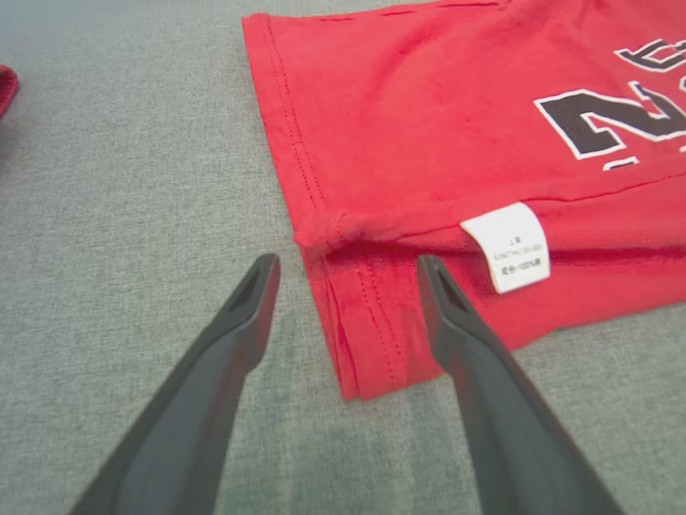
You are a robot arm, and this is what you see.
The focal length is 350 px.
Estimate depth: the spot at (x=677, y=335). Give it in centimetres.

~13.6 cm

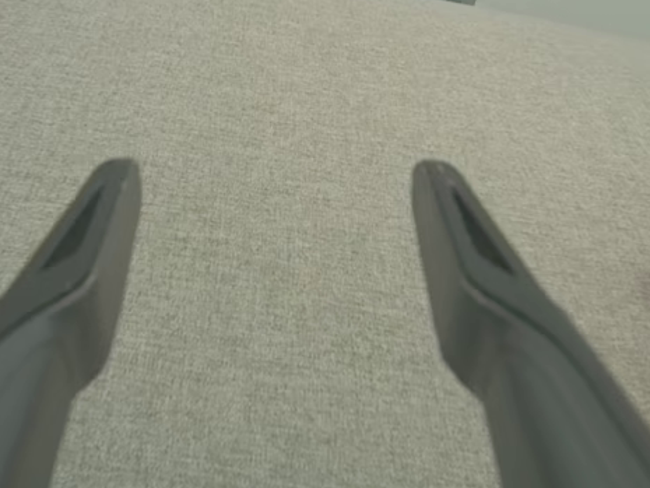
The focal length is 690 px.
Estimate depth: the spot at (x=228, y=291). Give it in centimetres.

~22.7 cm

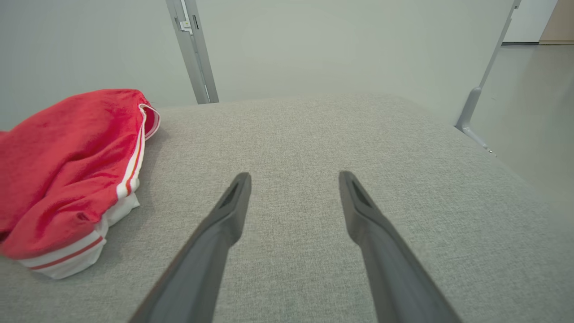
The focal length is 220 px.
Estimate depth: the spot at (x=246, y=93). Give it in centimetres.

~75.6 cm

